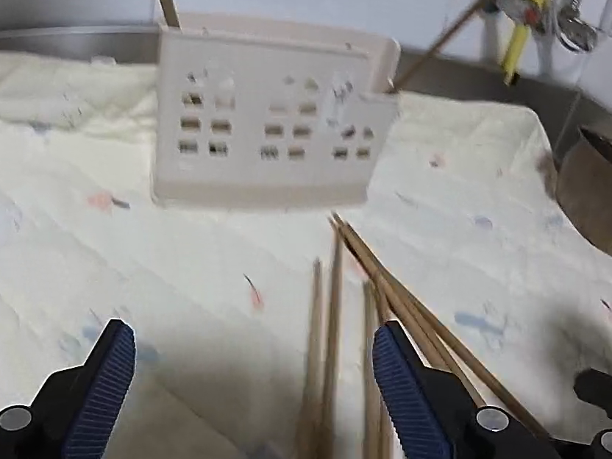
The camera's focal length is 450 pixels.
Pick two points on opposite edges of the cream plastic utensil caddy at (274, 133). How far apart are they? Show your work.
Real size ≈ 15.3 cm
Edges: (271, 207), (280, 21)
Size in pixels = √((280 - 271)² + (207 - 21)²) = 186 px
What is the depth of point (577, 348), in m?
0.29
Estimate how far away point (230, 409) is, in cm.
23.0
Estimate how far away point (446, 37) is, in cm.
47.4
